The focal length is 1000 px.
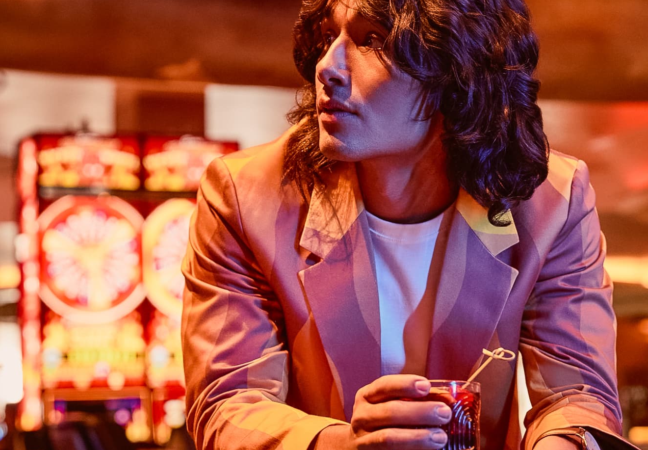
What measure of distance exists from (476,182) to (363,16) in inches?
10.1

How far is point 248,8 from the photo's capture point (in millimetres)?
5871

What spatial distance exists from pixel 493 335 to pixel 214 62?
17.3 ft

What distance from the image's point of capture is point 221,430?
1153 millimetres

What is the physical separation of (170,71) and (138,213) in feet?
3.32

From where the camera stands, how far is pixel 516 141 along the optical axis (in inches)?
51.9

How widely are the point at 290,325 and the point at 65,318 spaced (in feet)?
16.1

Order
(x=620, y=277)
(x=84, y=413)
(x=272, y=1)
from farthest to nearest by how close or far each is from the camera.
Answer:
(x=620, y=277) > (x=272, y=1) > (x=84, y=413)

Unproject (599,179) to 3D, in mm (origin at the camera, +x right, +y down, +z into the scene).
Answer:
(3300, -549, 11836)

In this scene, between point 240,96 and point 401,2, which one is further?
point 240,96

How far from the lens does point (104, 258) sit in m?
5.99

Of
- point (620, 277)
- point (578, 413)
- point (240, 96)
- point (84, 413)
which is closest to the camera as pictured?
point (578, 413)

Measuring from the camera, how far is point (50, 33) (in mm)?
5789

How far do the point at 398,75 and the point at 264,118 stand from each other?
25.9ft

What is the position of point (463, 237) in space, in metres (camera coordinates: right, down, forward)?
(0.18, 0.02, 1.29)

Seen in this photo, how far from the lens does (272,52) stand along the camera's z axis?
623 centimetres

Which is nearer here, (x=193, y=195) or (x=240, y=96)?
(x=193, y=195)

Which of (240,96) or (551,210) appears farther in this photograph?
(240,96)

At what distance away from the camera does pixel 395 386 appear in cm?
89

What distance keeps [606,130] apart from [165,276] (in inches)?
218

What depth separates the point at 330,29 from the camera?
1310mm

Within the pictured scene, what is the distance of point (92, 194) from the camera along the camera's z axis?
19.6 ft

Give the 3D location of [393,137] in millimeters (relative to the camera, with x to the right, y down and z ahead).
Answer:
(85, -107, 1227)
